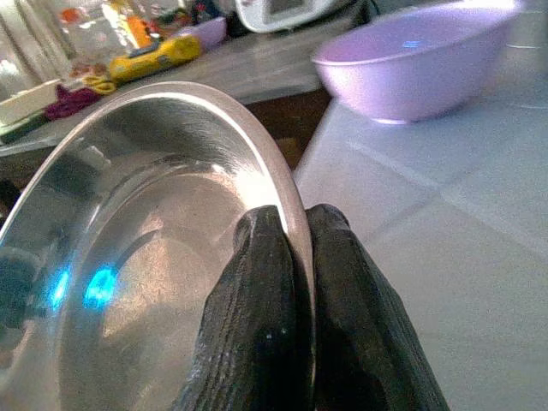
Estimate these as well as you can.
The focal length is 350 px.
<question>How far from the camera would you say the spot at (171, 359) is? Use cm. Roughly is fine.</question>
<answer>Roughly 13 centimeters.</answer>
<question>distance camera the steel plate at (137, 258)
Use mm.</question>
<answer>Roughly 157 millimeters.</answer>
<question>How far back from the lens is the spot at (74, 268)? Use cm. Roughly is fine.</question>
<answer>Roughly 16 centimeters.</answer>
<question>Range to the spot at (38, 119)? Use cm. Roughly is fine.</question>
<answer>Roughly 89 centimeters.</answer>
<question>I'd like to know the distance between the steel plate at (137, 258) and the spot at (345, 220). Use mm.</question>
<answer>Roughly 110 millimeters.</answer>
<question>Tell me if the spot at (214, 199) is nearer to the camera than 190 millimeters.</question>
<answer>Yes.</answer>
